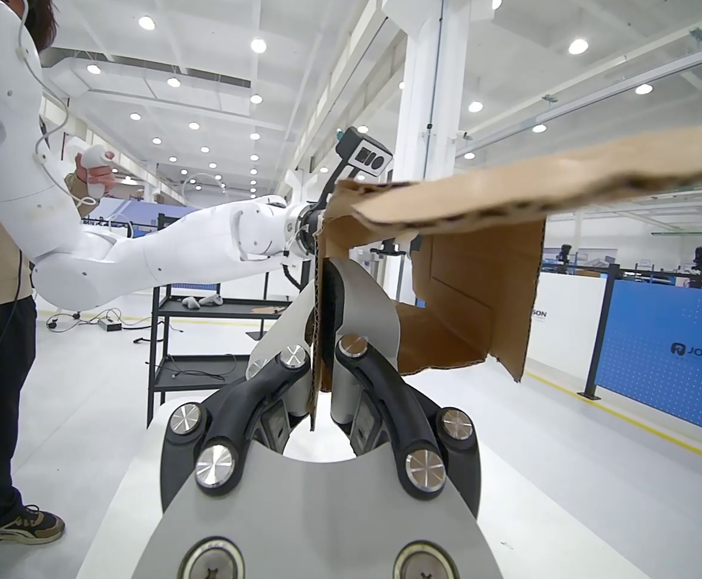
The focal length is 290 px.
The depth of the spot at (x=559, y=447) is 1.81 m.
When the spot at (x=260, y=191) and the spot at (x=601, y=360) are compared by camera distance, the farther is the spot at (x=260, y=191).
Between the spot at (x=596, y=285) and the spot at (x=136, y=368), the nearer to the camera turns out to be the spot at (x=136, y=368).
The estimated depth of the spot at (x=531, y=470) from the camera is 1.59 m.
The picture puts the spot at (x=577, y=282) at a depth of 2.77 m.
